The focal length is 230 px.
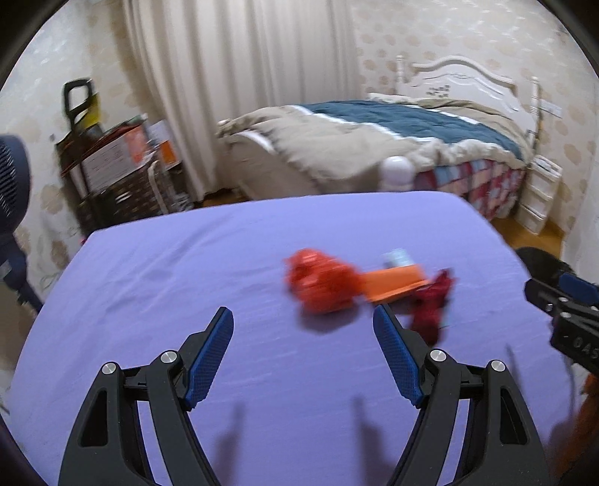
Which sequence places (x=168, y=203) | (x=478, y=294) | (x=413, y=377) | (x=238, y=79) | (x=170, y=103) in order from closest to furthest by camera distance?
1. (x=413, y=377)
2. (x=478, y=294)
3. (x=168, y=203)
4. (x=170, y=103)
5. (x=238, y=79)

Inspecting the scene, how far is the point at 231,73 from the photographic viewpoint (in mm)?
1353

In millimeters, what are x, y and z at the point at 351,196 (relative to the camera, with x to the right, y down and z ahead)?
(77, -85, 345)

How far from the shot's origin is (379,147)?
42.7 cm

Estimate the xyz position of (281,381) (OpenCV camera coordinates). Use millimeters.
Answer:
(-15, 95, 149)

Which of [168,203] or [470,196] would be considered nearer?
[470,196]

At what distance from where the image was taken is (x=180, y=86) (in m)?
1.209

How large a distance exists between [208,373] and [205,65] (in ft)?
6.523

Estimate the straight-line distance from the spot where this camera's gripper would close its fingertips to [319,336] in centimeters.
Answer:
5.8

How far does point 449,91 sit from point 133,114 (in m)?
2.774

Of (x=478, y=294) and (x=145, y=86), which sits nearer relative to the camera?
(x=478, y=294)

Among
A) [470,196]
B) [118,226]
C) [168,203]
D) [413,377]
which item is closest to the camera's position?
[413,377]

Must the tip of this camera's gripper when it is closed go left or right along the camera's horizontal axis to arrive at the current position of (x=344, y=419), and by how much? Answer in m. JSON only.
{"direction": "right", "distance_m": 0.028}

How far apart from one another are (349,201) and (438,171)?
330 mm

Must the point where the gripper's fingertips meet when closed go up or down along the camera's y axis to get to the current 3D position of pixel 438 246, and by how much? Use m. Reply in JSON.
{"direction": "up", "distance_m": 0.041}

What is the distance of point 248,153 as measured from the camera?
1063 millimetres

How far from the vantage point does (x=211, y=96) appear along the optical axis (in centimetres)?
138.9

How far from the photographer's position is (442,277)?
0.164 metres

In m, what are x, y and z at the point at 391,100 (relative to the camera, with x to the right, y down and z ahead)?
(0.792, -1.332, 1.595)

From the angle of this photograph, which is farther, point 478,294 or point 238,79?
point 238,79

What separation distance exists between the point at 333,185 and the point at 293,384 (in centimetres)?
38.8

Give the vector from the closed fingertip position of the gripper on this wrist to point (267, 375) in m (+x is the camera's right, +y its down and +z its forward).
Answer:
(-0.025, 0.058, 0.022)

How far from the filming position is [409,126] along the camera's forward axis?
58.9 centimetres

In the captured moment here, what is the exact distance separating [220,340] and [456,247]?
0.868 feet

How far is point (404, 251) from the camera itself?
0.783 ft

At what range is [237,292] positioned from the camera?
0.220 m

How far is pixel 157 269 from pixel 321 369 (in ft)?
0.779
